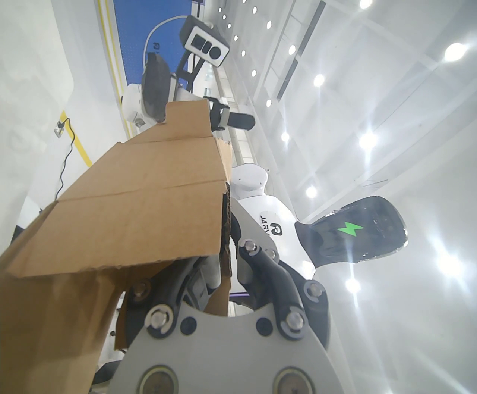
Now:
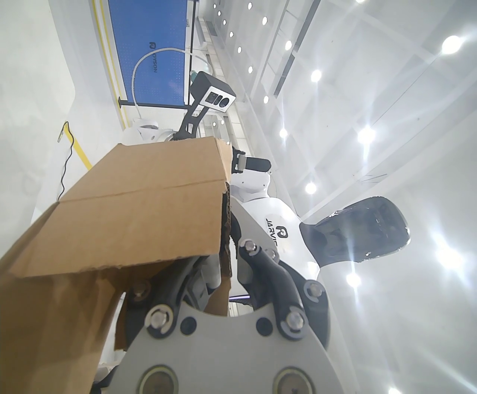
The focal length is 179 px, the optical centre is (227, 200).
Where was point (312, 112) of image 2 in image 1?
[314, 116]
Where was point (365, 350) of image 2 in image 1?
[363, 357]
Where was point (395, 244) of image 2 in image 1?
[393, 245]
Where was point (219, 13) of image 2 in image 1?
[224, 17]
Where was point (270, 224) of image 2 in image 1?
[264, 220]
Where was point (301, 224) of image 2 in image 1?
[296, 222]
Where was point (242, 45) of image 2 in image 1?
[246, 49]
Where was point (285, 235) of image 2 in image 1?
[279, 232]
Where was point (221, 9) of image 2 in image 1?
[226, 12]
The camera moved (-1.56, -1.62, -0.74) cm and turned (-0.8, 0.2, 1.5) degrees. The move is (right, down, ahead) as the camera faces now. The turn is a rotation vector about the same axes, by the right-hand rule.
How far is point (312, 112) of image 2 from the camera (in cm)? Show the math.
In image 1: (314, 116)
Lens distortion: small
Without the rotation = (314, 116) rotated by (0.8, -0.2, -1.5) degrees = (312, 111)
Disparity in y = 111 - 112 = -1 px, too small to triangulate
Depth by eye ~ 444.8 cm
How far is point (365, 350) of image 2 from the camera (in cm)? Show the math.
In image 1: (363, 357)
Lens distortion: too large to triangulate
Depth by eye ~ 322.1 cm
